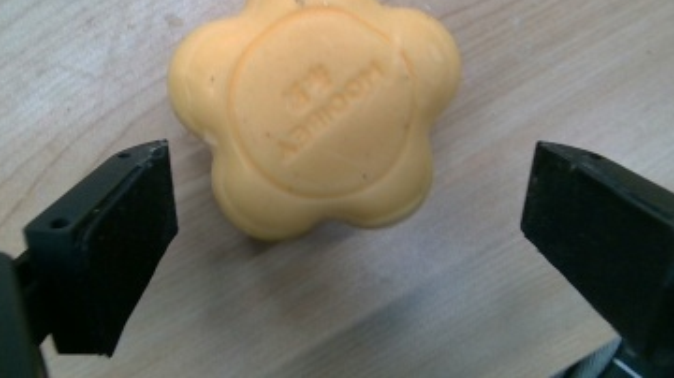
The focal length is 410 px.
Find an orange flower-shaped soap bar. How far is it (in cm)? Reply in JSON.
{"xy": [313, 81], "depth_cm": 7.8}
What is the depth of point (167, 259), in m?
0.119
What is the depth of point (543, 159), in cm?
8.7
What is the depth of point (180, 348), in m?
0.123
